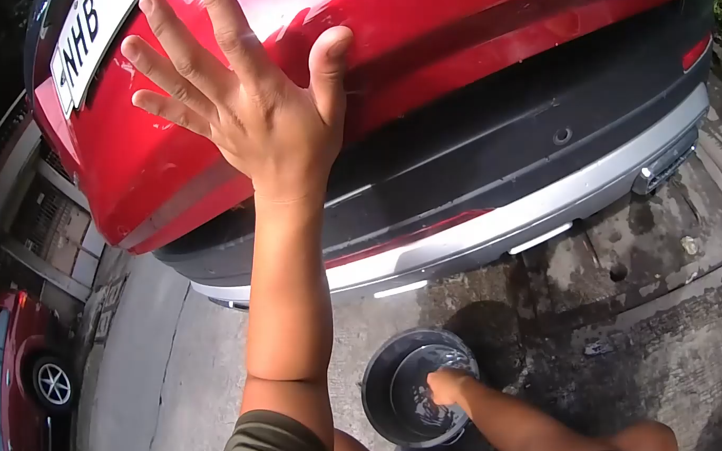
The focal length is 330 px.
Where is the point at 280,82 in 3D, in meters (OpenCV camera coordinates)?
(-0.051, -0.084, 0.179)

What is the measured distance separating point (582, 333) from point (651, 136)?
21.33 inches

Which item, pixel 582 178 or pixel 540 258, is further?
pixel 540 258

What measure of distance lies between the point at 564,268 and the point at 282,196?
0.83 meters

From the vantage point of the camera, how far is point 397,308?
1.02 metres

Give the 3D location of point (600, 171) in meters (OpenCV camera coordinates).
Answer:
(0.323, -0.072, 0.350)

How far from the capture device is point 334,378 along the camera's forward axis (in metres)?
1.01

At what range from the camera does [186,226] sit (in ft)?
1.25

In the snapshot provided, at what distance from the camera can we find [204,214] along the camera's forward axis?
0.36 m

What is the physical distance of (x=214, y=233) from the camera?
1.609 ft

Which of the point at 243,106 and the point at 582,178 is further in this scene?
the point at 582,178

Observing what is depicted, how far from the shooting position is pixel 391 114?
24.6 cm

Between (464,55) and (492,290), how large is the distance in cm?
78.5

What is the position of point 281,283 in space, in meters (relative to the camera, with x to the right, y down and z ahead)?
(-0.070, 0.050, 0.276)

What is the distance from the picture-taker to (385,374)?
0.72 metres

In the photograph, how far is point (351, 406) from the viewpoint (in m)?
0.92

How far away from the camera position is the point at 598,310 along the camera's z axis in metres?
0.65

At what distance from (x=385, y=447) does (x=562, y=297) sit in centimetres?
65.6

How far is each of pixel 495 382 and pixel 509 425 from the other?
0.40m

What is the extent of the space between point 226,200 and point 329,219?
13.2 centimetres

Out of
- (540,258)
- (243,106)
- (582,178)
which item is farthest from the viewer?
(540,258)

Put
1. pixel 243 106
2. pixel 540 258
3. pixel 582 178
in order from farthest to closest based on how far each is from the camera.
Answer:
pixel 540 258 → pixel 582 178 → pixel 243 106
